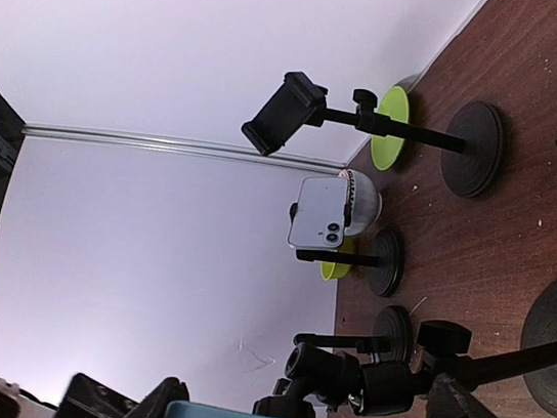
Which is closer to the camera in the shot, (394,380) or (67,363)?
(394,380)

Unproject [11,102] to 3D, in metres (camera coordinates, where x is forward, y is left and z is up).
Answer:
(0.742, 0.748, 0.292)

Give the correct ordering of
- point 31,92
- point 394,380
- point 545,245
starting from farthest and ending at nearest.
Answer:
point 31,92, point 545,245, point 394,380

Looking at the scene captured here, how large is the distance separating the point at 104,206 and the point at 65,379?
0.459 metres

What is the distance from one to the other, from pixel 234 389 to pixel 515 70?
0.824m

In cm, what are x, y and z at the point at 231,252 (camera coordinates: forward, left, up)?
(84.6, 11.5, -10.6)

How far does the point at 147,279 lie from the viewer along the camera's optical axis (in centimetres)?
79.5

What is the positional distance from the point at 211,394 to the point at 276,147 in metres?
0.680

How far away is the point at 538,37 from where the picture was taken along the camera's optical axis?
0.244 metres

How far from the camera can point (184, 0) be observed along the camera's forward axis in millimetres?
450

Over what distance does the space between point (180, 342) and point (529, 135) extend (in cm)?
79.0

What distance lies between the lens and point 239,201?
2.904ft

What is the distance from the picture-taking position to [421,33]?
0.449 metres

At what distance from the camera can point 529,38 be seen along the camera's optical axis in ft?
0.841

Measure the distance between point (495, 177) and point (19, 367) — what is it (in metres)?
1.066

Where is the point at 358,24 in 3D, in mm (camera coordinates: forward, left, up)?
(460, -116, 277)

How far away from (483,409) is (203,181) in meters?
0.866

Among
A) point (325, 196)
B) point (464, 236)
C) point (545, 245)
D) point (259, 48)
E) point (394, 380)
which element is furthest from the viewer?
point (259, 48)

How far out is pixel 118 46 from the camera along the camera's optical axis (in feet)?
1.816

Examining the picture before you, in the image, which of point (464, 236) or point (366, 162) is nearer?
point (464, 236)

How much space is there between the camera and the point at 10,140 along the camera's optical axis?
2.208m

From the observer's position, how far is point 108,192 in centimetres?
83.7

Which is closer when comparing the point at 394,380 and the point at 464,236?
the point at 394,380
